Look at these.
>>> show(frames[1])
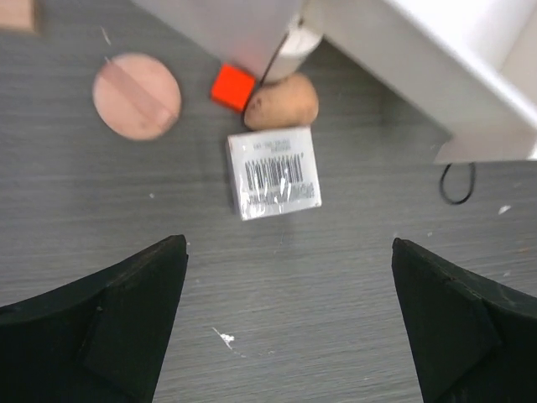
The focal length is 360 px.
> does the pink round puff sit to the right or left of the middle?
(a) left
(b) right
(a)
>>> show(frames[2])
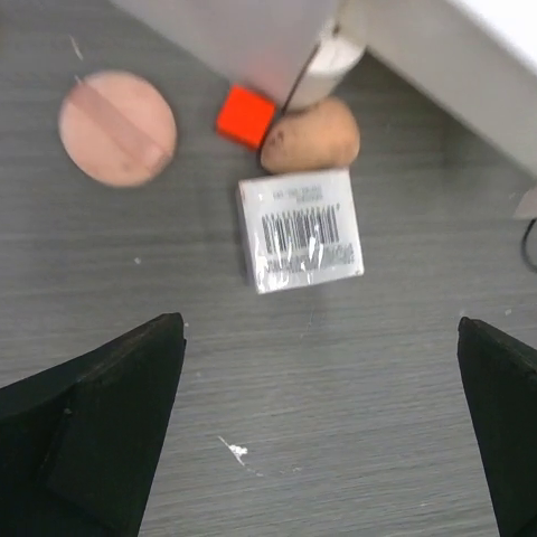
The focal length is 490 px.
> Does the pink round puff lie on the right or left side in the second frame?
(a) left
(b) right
(a)
